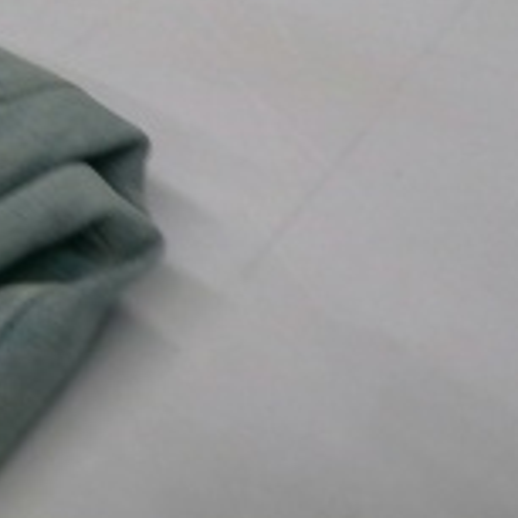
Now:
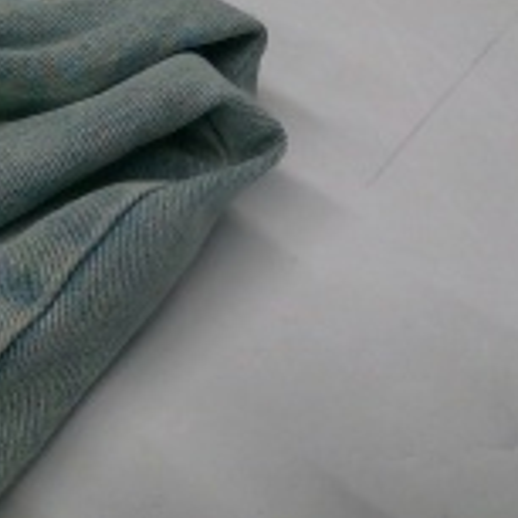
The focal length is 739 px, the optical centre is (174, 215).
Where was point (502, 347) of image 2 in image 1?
[351, 427]
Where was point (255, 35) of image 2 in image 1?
[139, 144]
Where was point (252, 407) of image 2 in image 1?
[131, 493]
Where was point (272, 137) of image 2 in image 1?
[152, 241]
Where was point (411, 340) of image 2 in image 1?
[273, 424]
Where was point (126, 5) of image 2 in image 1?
[21, 117]
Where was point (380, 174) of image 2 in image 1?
[254, 265]
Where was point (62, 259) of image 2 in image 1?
out of view
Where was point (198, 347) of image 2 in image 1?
[84, 436]
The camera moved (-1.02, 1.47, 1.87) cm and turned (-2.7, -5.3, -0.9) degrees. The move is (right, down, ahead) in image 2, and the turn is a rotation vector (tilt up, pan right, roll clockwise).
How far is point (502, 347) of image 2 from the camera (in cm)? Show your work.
In image 1: (351, 427)
Lens distortion: small
Corrected for the turn = (351, 427) rotated by (2.7, 5.3, 0.9) degrees = (419, 398)
Parallax in x = 419 - 502 = -83 px
Pixels from centre = 419 - 174 = 245 px
Depth = (focal length * move right - pixels from centre * move ahead) / parallax = (739 * (-1.02) - 245 * 1.87) / (-83) = (-753.78 - 458.15) / (-83) = -1211.93 / (-83) = 14.6 cm
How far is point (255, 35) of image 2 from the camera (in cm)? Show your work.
In image 1: (139, 144)
Lens distortion: small
Corrected for the turn = (139, 144) rotated by (2.7, 5.3, 0.9) degrees = (209, 109)
Parallax in y = 109 - 35 = 74 px
Pixels from centre = 109 - 215 = -106 px
Depth = (focal length * move down - pixels from centre * move ahead) / parallax = (739 * 1.47 - (-106) * 1.87) / 74 = (1086.33 - (-198.22)) / 74 = 1284.55 / 74 = 17.4 cm
